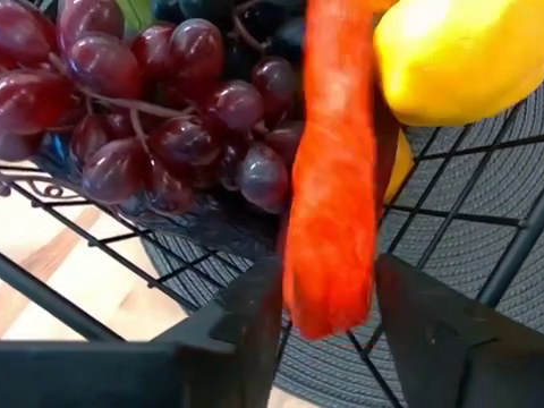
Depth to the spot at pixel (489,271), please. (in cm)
Depth: 19.8 centimetres.
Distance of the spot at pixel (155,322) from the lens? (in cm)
About 22.1 centimetres.
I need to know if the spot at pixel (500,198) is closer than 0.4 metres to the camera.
Yep.
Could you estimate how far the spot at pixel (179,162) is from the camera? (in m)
It's about 0.130 metres away.
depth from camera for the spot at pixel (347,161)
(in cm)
Estimated at 10.0 centimetres.
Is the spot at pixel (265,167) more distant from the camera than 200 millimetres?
Nope.
